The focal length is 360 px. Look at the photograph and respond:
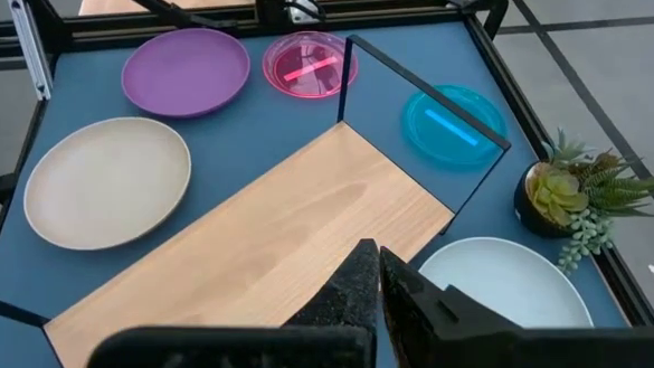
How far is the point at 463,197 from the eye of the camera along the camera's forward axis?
48.5 centimetres

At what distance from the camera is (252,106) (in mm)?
559

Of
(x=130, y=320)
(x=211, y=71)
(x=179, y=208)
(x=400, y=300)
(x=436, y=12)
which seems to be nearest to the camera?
(x=400, y=300)

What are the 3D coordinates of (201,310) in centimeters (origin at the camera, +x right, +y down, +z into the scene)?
(-12.7, 12.8, 36.8)

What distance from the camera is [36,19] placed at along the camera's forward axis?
22.18 inches

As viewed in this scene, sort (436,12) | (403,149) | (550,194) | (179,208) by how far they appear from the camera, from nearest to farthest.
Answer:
1. (550,194)
2. (179,208)
3. (403,149)
4. (436,12)

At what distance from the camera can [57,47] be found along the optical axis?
1.982 feet

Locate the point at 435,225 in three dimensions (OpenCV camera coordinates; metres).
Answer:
(0.126, 0.048, 0.419)

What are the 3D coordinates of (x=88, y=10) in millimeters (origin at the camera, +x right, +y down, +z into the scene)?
(-432, -314, 666)

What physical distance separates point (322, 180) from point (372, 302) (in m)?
0.378

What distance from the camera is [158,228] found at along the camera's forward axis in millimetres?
446

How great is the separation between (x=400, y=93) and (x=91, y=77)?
49.6 cm

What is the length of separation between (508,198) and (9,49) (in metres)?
0.810

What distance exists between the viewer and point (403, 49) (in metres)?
0.638

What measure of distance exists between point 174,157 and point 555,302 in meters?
0.497

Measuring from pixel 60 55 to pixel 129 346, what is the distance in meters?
0.747

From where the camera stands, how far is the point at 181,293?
0.376 metres

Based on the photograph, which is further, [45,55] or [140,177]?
[45,55]

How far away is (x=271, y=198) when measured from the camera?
0.433 meters

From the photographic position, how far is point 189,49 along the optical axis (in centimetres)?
60.8

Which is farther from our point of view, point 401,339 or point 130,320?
point 130,320

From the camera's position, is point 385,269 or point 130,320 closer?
point 385,269

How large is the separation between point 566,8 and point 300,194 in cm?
241.9
